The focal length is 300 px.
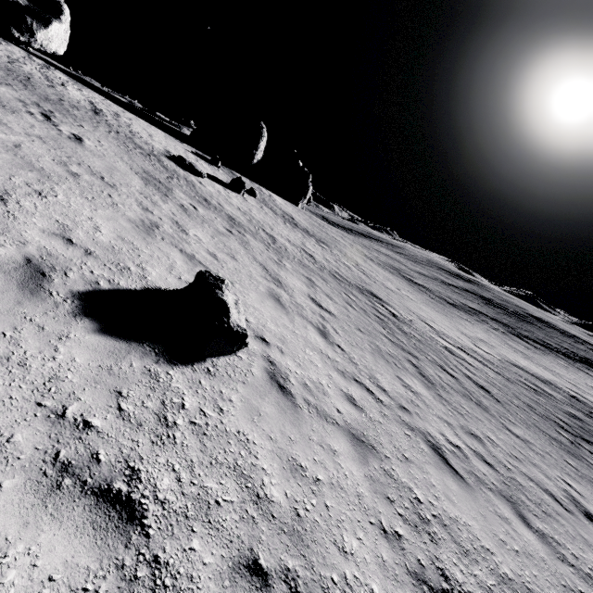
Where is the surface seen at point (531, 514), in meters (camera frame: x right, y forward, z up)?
(5.11, 6.45, -4.75)

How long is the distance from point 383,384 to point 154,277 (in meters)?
6.35

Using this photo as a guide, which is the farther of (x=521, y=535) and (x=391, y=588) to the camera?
(x=521, y=535)

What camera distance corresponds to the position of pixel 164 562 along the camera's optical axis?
95.4 inches

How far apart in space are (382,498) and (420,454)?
209 centimetres

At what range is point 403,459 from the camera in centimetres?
568

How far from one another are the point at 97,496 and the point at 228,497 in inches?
48.9

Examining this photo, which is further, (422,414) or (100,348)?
(422,414)

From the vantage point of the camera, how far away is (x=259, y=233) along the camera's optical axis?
1642 cm

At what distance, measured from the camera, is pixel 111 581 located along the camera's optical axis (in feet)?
7.11

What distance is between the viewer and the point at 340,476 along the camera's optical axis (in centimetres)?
438

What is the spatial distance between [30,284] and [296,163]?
46446mm

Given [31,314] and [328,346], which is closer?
[31,314]

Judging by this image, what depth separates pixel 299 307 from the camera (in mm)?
9836

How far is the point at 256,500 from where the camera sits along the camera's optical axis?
3.32 meters

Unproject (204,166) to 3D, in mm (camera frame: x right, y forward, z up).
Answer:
(-7909, 25438, 11169)

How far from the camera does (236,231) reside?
543 inches

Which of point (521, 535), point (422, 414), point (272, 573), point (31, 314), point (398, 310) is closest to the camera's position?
point (272, 573)

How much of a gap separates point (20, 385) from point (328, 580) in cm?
366

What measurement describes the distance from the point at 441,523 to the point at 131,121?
27744 mm

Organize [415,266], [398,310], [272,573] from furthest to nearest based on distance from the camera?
1. [415,266]
2. [398,310]
3. [272,573]

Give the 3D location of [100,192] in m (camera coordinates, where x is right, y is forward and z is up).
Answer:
(-5.39, 8.15, 2.86)

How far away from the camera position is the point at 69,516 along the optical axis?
2.33m
